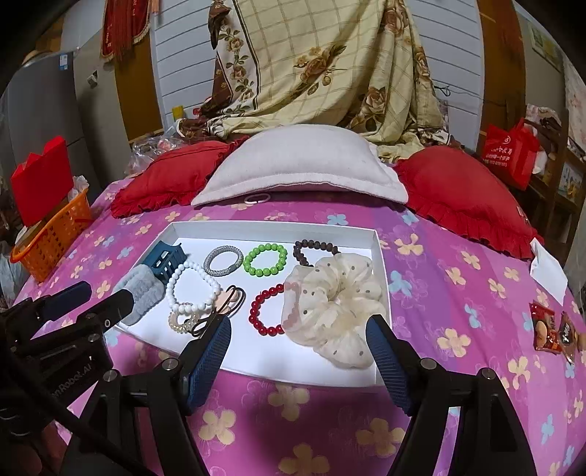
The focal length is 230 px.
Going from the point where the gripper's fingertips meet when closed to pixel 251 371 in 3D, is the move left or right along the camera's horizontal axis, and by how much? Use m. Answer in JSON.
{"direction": "left", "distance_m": 0.044}

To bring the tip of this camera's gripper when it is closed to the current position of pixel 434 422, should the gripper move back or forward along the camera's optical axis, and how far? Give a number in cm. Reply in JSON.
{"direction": "back", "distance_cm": 8.5}

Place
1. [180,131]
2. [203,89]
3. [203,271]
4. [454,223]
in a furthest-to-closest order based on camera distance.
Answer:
[203,89]
[180,131]
[454,223]
[203,271]

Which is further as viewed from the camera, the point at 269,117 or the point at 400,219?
the point at 269,117

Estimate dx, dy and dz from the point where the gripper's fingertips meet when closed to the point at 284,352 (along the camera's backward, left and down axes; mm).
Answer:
(-83, 12, 55)

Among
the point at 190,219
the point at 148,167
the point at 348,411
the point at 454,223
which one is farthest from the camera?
the point at 148,167

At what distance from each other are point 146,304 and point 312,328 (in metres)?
0.214

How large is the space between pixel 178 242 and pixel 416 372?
392 mm

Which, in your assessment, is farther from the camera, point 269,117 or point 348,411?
point 269,117

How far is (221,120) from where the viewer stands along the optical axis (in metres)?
0.763

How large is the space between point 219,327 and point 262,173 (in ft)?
1.186

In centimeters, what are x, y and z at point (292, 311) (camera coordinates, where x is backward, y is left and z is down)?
(-21.0, 0.3, 4.8)

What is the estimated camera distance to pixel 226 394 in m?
0.180

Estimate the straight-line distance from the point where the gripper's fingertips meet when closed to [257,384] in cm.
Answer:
10.6

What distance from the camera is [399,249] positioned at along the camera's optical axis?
0.312 meters

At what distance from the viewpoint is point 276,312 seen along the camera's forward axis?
24.7cm

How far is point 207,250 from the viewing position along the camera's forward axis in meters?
0.336

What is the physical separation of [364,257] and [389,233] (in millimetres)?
92

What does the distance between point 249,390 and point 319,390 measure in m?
0.065

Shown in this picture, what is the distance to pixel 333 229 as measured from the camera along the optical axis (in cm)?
30.9

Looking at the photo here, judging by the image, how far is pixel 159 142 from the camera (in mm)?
800

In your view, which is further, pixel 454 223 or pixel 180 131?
pixel 180 131

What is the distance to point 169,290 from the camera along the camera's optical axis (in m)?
0.271

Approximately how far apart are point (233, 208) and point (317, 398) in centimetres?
37.3

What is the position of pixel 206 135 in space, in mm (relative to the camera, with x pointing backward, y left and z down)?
(-761, 356, -504)

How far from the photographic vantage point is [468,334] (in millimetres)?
196

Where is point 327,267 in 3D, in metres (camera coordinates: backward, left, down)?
(-0.245, -0.035, 0.008)
